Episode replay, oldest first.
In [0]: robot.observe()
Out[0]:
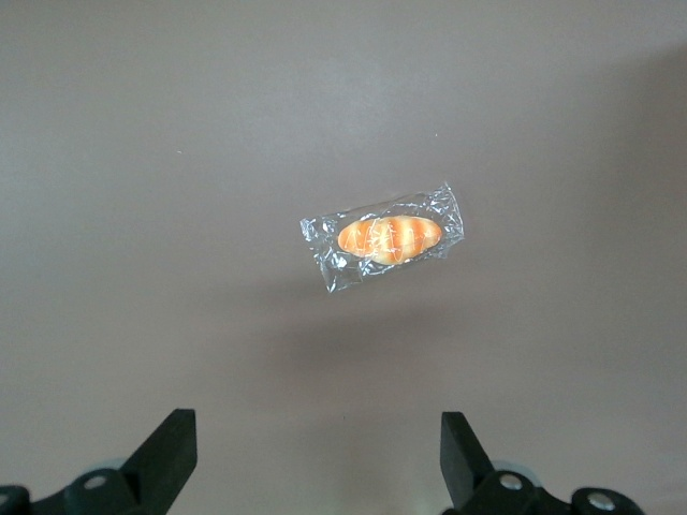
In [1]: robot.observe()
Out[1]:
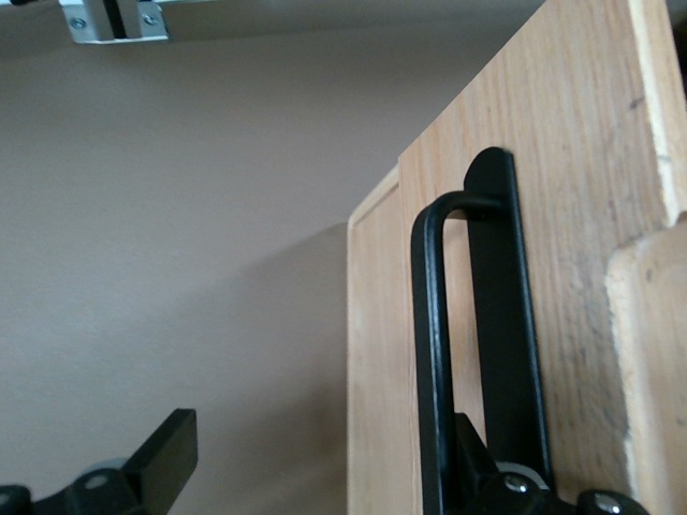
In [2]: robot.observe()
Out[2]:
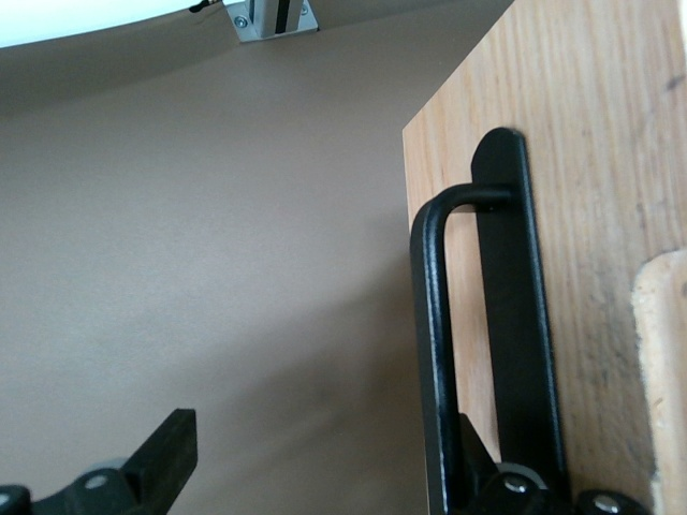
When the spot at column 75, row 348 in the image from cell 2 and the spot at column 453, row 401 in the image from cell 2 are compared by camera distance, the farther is the spot at column 75, row 348 in the image from cell 2.
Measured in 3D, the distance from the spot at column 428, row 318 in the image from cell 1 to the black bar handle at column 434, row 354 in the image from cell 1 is 1.1 centimeters.
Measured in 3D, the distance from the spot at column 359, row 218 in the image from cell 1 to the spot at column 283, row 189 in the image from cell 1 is 8.7 centimeters.
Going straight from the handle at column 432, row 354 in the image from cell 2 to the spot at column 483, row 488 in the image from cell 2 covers 3.5 centimeters.
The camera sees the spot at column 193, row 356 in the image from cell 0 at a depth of 59.1 centimeters.
